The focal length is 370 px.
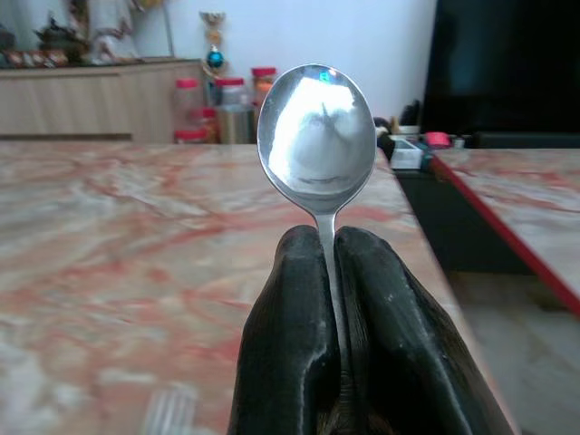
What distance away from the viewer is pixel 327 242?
0.345 feet

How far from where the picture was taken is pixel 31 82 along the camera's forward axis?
36.45 inches

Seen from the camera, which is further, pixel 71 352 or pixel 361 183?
pixel 71 352

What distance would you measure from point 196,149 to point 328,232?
0.740 meters

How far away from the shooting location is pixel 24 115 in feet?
3.183

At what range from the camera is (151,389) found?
22.2 cm

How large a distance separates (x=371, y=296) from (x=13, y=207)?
23.00 inches

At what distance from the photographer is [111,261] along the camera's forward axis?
361 mm

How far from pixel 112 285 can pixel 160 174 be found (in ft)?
1.068

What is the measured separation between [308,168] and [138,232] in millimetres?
348

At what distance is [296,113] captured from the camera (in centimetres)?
12.5

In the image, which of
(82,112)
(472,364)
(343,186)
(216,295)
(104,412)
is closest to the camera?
(472,364)

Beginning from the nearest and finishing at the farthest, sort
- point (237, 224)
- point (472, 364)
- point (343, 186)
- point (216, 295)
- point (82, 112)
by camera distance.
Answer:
1. point (472, 364)
2. point (343, 186)
3. point (216, 295)
4. point (237, 224)
5. point (82, 112)

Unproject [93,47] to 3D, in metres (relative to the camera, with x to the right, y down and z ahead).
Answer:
(-0.617, -0.535, 1.146)

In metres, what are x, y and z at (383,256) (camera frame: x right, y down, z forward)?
(0.020, 0.008, 0.077)

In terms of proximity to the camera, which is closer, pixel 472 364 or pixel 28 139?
pixel 472 364

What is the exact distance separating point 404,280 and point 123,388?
0.218 metres

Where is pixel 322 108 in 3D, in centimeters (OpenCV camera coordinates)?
(1.1, -3.7, 12.5)

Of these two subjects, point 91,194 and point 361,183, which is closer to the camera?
point 361,183

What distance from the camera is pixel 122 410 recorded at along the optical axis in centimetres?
21.0

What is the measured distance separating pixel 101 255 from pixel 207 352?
0.633 feet

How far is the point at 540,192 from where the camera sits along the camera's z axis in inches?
20.04

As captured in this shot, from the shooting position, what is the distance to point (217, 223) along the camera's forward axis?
1.432 feet
